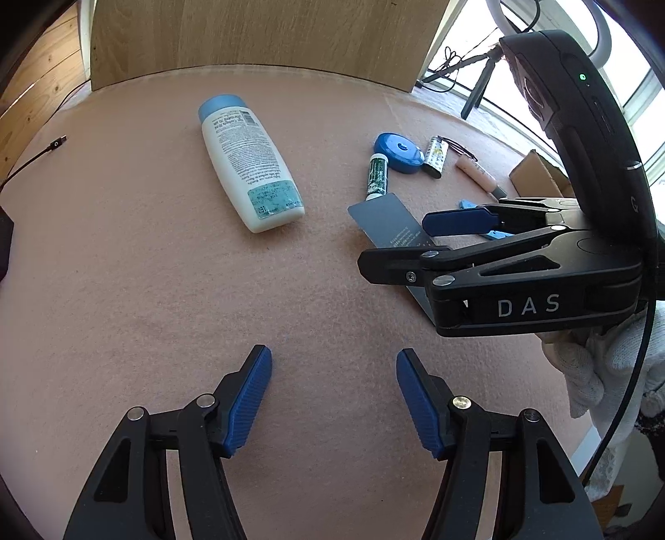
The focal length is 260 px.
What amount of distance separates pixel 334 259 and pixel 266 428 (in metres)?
0.105

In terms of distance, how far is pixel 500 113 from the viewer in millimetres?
483

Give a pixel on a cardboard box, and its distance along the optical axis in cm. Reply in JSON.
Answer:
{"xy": [536, 175], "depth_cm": 24.9}

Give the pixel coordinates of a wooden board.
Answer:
(258, 37)

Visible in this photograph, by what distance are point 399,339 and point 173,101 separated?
32.3 centimetres

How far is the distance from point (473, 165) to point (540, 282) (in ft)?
0.788

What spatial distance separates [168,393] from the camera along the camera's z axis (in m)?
0.101

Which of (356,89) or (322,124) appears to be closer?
(322,124)

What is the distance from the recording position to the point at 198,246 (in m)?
0.136

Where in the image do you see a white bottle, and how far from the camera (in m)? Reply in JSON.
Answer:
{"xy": [249, 165], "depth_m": 0.139}

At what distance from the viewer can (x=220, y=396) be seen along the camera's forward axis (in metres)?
0.078

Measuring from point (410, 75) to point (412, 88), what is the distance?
2.25 inches

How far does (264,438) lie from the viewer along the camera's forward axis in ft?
0.349

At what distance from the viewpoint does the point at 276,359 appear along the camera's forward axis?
12.5 cm

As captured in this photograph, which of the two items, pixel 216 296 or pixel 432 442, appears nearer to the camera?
pixel 432 442

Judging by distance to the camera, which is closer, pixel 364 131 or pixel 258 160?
pixel 258 160

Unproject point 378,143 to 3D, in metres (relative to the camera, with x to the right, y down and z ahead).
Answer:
(0.040, -0.129, 0.207)

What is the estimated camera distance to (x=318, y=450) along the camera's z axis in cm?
11.0

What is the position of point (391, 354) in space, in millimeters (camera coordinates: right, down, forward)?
(33, 41, 142)

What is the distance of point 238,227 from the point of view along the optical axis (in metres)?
0.148
